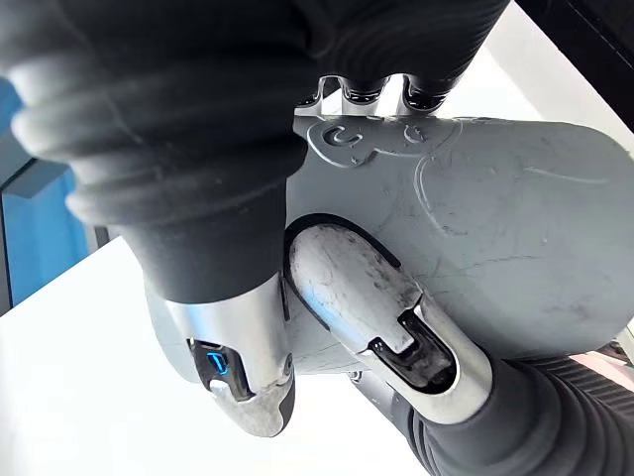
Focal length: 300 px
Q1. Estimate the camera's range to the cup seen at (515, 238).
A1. About 9.2 cm.

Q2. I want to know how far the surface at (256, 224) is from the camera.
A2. It's roughly 6.2 cm from the lens.

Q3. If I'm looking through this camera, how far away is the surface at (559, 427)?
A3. Maybe 7.7 cm.

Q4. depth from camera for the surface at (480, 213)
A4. It's 9.2 cm away.

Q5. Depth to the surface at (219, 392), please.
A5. Looks like 7.3 cm.

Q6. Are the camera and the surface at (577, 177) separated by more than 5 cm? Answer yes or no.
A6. yes

